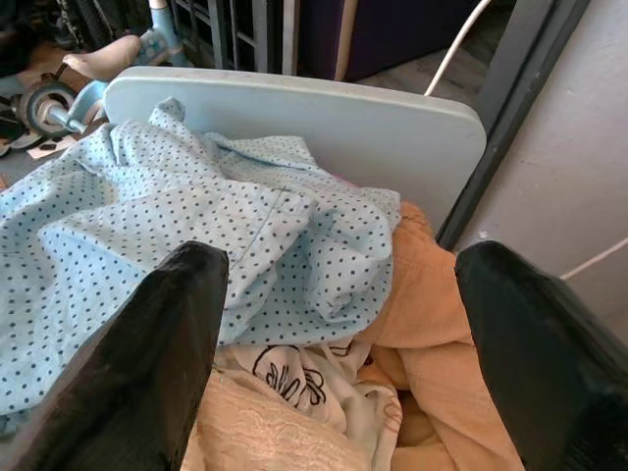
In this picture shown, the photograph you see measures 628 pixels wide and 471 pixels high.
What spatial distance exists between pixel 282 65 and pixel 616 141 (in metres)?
0.882

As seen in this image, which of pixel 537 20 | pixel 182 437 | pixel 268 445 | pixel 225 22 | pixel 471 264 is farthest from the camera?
pixel 225 22

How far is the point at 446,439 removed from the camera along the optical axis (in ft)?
0.623

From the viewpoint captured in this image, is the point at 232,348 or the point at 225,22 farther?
the point at 225,22

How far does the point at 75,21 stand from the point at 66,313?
136.5 cm

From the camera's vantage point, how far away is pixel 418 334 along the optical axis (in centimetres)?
20.1

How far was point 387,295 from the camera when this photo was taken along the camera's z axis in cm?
20.2

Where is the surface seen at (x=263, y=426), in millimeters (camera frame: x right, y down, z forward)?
(-22, 83, 168)

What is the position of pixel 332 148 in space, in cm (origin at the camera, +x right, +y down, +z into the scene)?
(1.5, -7.7, 36.7)

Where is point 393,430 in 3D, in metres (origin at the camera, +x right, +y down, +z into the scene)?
(0.039, 0.100, 0.198)

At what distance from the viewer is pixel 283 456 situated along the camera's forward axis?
16.3cm

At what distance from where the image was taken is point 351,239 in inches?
7.63

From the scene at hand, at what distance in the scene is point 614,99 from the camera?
0.565 metres

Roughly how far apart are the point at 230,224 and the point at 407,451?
0.143m

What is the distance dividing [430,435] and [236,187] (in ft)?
0.531

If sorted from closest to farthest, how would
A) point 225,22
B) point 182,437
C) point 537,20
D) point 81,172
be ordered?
point 182,437 → point 81,172 → point 537,20 → point 225,22

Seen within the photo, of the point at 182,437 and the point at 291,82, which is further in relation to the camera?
the point at 291,82

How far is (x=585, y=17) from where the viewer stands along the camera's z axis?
546 mm

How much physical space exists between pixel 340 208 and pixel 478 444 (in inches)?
5.04

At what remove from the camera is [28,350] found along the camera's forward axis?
0.170 m

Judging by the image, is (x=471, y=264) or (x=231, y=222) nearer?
(x=471, y=264)

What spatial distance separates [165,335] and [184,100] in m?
0.327

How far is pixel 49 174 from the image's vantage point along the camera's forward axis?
0.255m
